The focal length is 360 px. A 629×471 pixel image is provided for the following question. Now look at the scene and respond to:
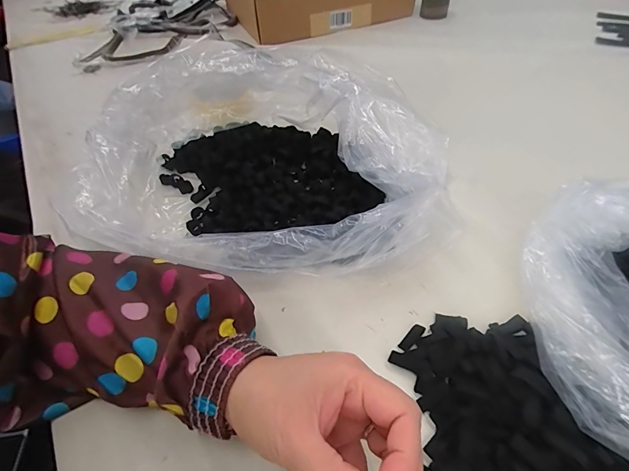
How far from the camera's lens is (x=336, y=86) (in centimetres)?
34.9

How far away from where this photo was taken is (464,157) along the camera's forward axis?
435mm

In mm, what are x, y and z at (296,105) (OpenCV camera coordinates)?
(-23, -164, 451)

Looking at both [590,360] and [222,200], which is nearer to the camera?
[590,360]

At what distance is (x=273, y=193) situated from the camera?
39.6 centimetres

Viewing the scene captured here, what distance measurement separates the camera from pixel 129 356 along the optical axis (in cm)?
23.2

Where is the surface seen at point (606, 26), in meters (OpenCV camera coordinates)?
(0.573, -0.411, 0.705)

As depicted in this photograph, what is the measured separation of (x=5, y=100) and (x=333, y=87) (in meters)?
1.432

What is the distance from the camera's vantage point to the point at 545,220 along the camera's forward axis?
0.324 meters

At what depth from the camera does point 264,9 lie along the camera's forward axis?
26.23 inches

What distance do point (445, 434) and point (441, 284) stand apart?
0.424 ft

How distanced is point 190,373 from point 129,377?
49 millimetres

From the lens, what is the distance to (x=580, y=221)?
30.7 cm

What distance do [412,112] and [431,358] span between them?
0.222 m

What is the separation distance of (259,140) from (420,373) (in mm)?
322

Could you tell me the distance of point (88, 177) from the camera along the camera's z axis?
0.381 meters

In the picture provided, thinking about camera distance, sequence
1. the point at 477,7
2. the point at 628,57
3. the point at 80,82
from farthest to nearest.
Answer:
1. the point at 477,7
2. the point at 80,82
3. the point at 628,57

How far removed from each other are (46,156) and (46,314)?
366mm

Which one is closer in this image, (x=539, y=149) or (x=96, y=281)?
(x=96, y=281)

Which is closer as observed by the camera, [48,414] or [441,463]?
[441,463]

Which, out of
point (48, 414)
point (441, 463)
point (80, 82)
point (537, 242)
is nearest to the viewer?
point (441, 463)

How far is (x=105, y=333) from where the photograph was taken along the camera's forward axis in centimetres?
23.4

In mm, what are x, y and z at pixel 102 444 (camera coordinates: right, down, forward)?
(-150, 148, 254)
